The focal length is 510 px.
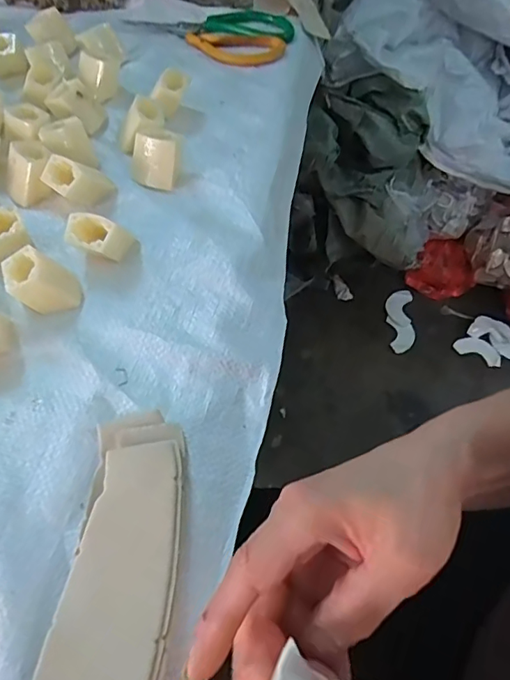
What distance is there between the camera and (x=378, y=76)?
965 millimetres

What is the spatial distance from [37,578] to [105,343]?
0.14 meters

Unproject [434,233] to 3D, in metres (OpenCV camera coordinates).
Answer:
(0.433, -0.257, 1.233)

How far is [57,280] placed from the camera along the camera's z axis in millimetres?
350

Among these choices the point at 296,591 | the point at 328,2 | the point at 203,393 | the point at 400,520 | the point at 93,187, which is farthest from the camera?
the point at 328,2

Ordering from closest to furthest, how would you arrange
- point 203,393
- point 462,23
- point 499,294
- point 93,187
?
point 203,393
point 93,187
point 462,23
point 499,294

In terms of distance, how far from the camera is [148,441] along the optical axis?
293 mm

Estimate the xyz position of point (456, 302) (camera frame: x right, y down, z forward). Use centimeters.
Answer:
(49.9, -9.4, 126.2)

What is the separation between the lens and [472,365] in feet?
3.90

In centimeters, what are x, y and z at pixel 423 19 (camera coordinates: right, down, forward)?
(34.7, -66.1, 105.2)

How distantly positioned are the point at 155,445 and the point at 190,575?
71 mm

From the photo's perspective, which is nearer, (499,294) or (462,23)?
(462,23)

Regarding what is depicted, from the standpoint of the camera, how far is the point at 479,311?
4.090 ft

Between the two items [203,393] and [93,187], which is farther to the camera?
[93,187]

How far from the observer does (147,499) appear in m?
0.27

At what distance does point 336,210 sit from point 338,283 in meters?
0.25

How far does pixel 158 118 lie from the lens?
44.3 centimetres

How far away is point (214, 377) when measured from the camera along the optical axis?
1.078 ft

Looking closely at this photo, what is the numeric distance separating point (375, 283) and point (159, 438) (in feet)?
3.56

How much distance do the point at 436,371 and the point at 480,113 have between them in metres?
0.57

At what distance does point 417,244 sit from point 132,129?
871mm

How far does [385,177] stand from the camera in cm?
106.8

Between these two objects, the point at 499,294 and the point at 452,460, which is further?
the point at 499,294
